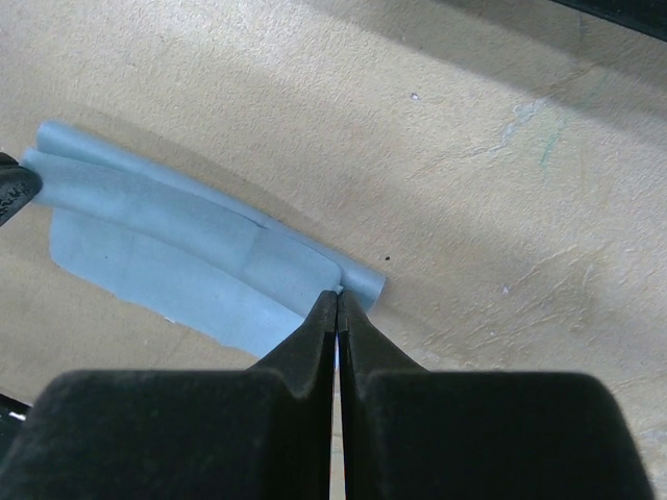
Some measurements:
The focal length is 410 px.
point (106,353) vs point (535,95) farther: point (106,353)
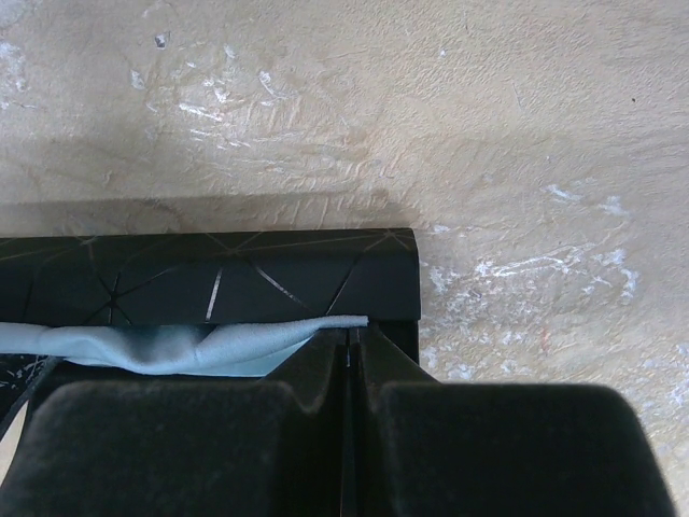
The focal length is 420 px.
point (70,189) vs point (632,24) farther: point (70,189)
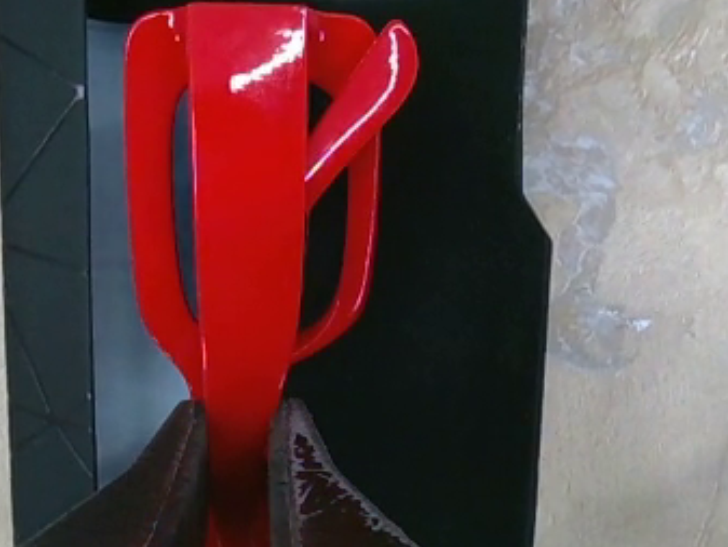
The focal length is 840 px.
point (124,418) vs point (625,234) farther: point (625,234)
